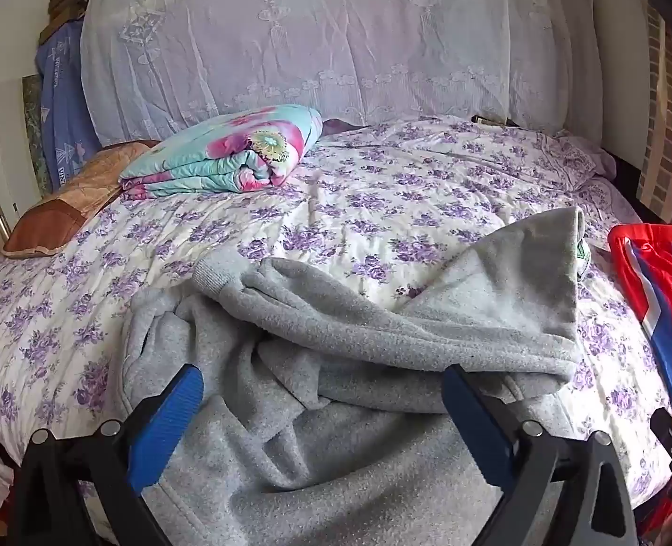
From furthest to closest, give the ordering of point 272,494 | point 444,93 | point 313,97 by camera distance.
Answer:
1. point 313,97
2. point 444,93
3. point 272,494

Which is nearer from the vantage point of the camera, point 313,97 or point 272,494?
point 272,494

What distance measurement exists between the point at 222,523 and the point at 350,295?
0.18 meters

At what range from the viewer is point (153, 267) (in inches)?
13.89

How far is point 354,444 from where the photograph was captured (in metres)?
0.17

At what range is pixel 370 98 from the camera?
77.0 cm

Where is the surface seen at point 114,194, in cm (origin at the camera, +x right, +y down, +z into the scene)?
(-56.6, -21.2, 57.1)

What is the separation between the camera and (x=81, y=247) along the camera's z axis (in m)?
0.39

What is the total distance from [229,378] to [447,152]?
0.73 m

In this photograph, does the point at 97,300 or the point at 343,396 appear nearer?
the point at 343,396

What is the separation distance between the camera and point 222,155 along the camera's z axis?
1.706 ft

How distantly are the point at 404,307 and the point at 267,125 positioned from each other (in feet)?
1.72

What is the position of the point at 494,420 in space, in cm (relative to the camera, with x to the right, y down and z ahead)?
(4.8, 4.3, 6.9)

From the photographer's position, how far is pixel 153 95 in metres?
0.72

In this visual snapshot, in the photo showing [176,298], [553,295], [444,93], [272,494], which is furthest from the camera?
[444,93]

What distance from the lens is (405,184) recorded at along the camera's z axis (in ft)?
1.92

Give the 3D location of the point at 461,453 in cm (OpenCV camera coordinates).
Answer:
(8.1, 11.1, 14.4)

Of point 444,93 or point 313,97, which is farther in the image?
point 313,97

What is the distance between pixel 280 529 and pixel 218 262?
0.20m

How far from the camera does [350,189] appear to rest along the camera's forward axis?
21.46 inches

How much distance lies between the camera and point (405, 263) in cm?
36.4

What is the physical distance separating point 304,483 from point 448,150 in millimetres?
774

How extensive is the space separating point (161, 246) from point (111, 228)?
19.7 cm
